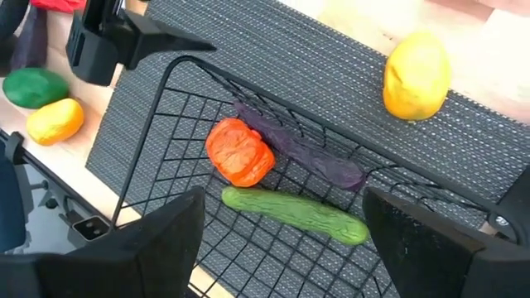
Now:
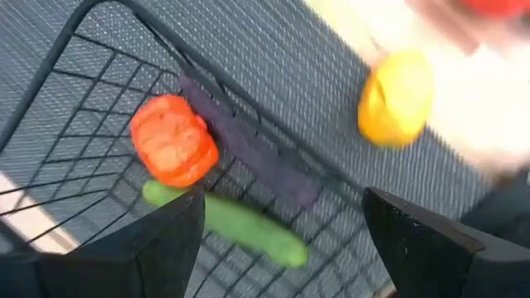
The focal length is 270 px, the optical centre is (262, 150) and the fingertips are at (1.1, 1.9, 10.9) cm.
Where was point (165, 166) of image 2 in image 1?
[233, 170]
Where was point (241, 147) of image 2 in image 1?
[290, 147]
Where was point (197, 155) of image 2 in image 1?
[256, 157]
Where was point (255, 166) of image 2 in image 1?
[305, 161]
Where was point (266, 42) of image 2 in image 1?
[296, 62]
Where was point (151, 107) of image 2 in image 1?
[218, 128]
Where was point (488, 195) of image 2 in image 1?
out of view
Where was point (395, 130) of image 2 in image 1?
[417, 103]
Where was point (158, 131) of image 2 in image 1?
[224, 144]
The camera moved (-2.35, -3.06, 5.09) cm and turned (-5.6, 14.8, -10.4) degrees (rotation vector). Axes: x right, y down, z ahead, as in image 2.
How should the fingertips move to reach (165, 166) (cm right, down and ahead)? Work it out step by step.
Same point in image 1: (233, 170)
Lens distortion: small
With the camera's turn undone = (233, 170) rotated by (5.6, -14.8, 10.4) degrees = (158, 131)
Parallax in y = 131 − 166 = -35 px
Pixels from centre = 131 − 150 = -19 px
Depth = (focal length × move down − pixels from centre × move ahead) ÷ parallax = (270 × (-3.06) − (-19) × 5.09) ÷ (-35) = (-826.2 − (-96.71)) ÷ (-35) = -729.49 ÷ (-35) = 20.8 cm
Right of the camera = (x − centre x) × depth ÷ focal length = (165 − 262) × 20.8 ÷ 270 = -7.5 cm
Down from the camera = (y − centre y) × depth ÷ focal length = (166 − 150) × 20.8 ÷ 270 = 1.2 cm
From the fingertips = (right, down, depth) − fingertips = (-7.5, 1.2, 20.8) − (1.1, 1.9, 10.9) = (-8.6, -0.7, 9.9) cm
Is that point where the fingertips would close? no
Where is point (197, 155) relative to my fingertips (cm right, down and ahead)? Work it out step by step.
Same point in image 1: (256, 157)
Lens distortion: small
With the camera's turn undone = (256, 157) rotated by (5.6, -14.8, 10.4) degrees = (186, 123)
Parallax in y = 123 − 155 = -32 px
Pixels from centre = 123 − 150 = -27 px
Depth = (focal length × move down − pixels from centre × move ahead) ÷ parallax = (270 × (-3.06) − (-27) × 5.09) ÷ (-32) = (-826.2 − (-137.43)) ÷ (-32) = -688.77 ÷ (-32) = 21.5 cm
Right of the camera = (x − centre x) × depth ÷ focal length = (197 − 262) × 21.5 ÷ 270 = -5.2 cm
Down from the camera = (y − centre y) × depth ÷ focal length = (155 − 150) × 21.5 ÷ 270 = 0.4 cm
From the fingertips = (right, down, depth) − fingertips = (-5.2, 0.4, 21.5) − (1.1, 1.9, 10.9) = (-6.3, -1.5, 10.6) cm
Is that point where the fingertips would close? no
